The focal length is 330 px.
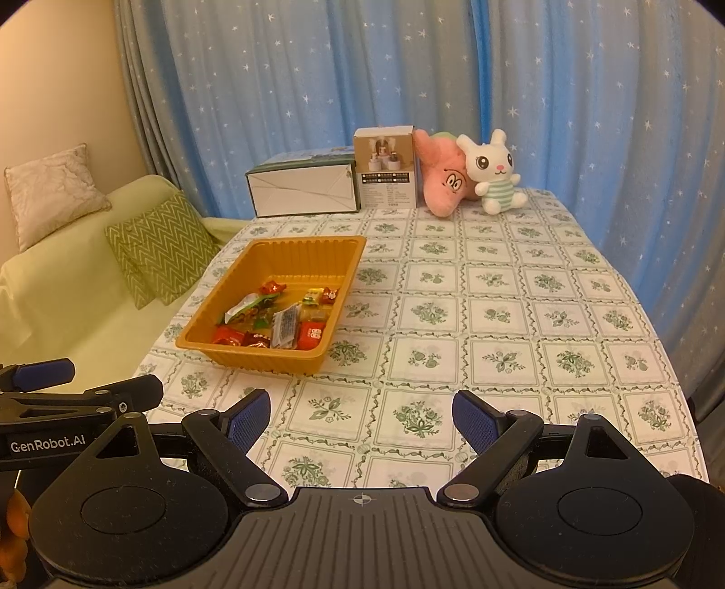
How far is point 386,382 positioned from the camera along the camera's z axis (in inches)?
15.85

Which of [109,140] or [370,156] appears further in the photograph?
[109,140]

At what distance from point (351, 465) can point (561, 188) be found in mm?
945

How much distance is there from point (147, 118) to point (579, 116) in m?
1.773

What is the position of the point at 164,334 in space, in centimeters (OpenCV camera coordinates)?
(-34.0, 3.5, 51.9)

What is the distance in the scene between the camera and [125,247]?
1113 mm

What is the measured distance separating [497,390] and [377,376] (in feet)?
0.480

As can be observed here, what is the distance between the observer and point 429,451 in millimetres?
324

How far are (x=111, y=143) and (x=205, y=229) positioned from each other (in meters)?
0.746

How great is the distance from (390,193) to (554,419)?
60.8 cm

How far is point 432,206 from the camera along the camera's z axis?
0.699 metres

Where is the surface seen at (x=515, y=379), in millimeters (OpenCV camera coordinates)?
(186, 79, 375)

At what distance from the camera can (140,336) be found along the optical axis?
1060 mm

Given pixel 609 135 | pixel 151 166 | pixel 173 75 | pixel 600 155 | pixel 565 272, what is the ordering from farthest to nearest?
pixel 151 166, pixel 173 75, pixel 600 155, pixel 609 135, pixel 565 272

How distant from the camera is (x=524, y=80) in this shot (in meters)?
0.639

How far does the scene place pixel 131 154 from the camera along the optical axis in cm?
131.5

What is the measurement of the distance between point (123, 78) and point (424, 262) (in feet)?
5.752

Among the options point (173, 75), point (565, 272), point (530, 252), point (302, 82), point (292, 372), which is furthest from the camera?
point (173, 75)

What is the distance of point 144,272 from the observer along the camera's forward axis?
3.829 feet

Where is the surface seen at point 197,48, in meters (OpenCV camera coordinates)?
(-0.671, -1.092, 0.954)

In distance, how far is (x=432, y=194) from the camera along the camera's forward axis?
70.7cm

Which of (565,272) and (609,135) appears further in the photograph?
(609,135)

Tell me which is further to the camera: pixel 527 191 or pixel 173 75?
pixel 173 75
